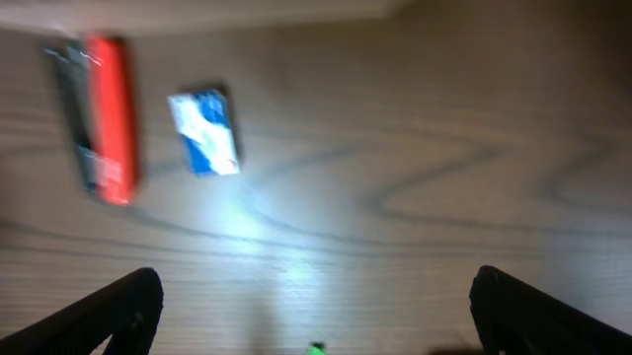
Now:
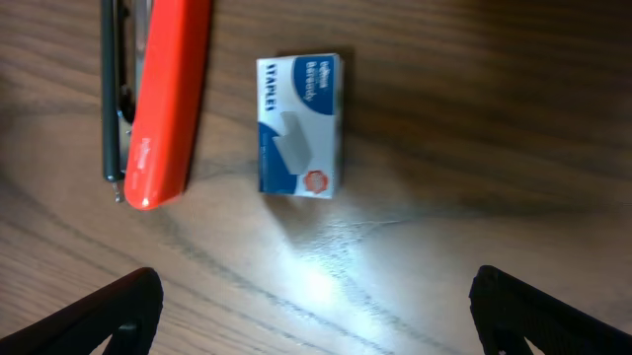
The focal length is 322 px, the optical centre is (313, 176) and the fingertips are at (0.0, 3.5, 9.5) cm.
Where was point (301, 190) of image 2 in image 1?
[220, 171]
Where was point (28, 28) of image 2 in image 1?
out of view
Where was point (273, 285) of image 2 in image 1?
[215, 229]
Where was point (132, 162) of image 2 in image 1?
[110, 178]
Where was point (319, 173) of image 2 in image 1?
[229, 160]
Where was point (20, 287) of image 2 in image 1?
[19, 290]
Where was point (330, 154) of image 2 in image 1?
[231, 149]
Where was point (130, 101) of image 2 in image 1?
[90, 137]
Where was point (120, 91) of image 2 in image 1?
[80, 132]
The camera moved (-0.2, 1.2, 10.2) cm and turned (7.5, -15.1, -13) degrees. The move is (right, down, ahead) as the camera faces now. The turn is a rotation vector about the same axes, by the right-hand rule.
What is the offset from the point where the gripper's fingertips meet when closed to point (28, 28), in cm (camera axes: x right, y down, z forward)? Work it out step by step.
Match in image 1: out of view, so can't triangulate
Depth by eye ~ 15.8 cm
Right of the camera ~ -14.2 cm
Down from the camera ~ -7.4 cm
Offset = (right, down, depth) - fingertips = (-14.2, -7.4, 15.8) - (0.0, 3.5, 9.5) = (-14.2, -10.9, 6.3) cm
Is that point where the fingertips would close? no
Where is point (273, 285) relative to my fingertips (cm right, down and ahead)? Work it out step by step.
Match in image 1: (215, 229)
Lens distortion: small
With the camera's turn undone = (215, 229) rotated by (-7.5, 15.1, 13) degrees = (287, 256)
Disparity in y = 256 - 285 = -29 px
Pixels from centre = 256 - 176 = 80 px
Depth = (focal length * move down - pixels from centre * move ahead) / disparity = (322 * 1.2 - 80 * 10.2) / (-29) = (386.4 - 816) / (-29) = -429.6 / (-29) = 14.8 cm
Right of the camera = (x - centre x) * depth / focal length = (273 - 313) * 14.8 / 322 = -1.8 cm
Down from the camera = (y - centre y) * depth / focal length = (285 - 176) * 14.8 / 322 = 5.0 cm
Offset = (right, down, depth) - fingertips = (-1.8, 5.0, 14.8) - (0.0, 3.5, 9.5) = (-1.8, 1.5, 5.3) cm
Is that point where the fingertips would close? no
